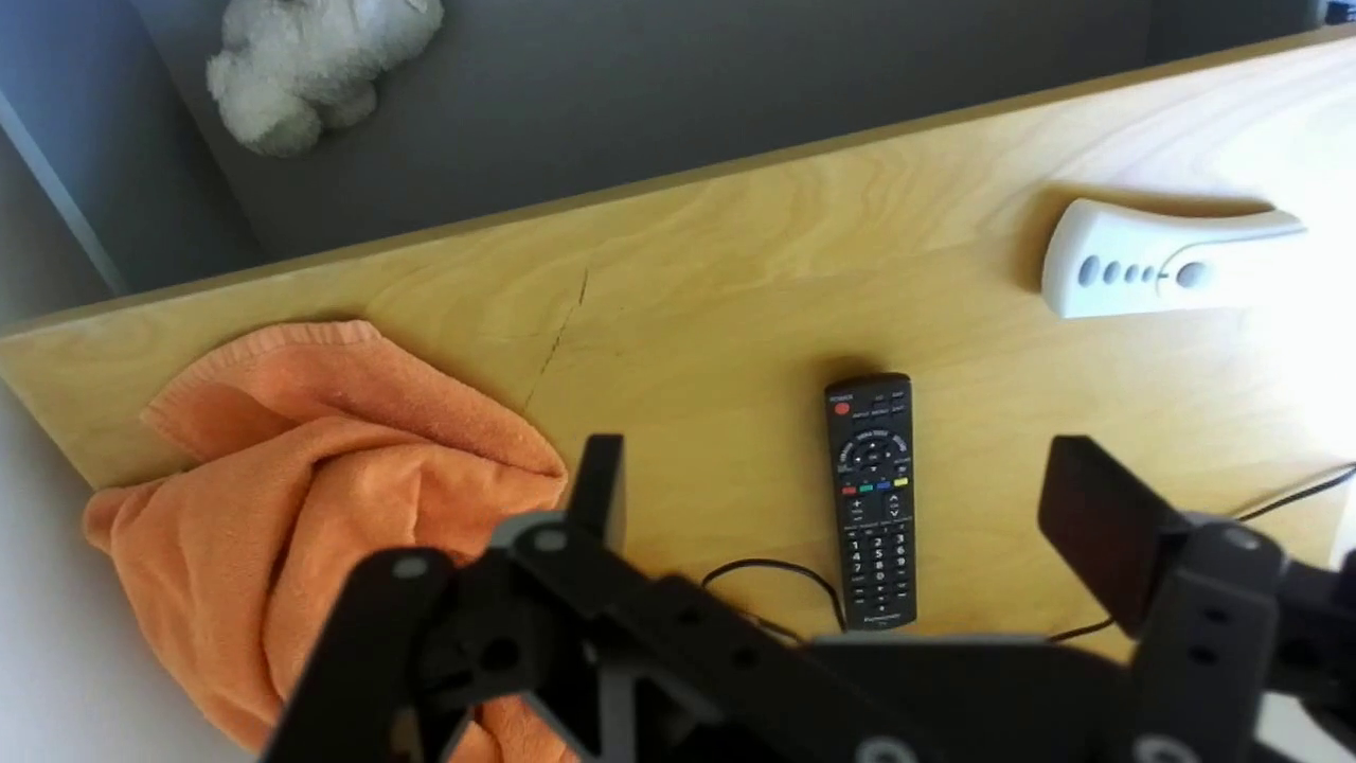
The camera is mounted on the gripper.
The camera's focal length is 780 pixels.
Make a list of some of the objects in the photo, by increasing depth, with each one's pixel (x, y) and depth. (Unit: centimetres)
white remote control: [1102, 259]; 39.4 cm
orange towel: [320, 448]; 41.7 cm
black remote control: [870, 419]; 45.1 cm
white plush toy: [286, 72]; 52.0 cm

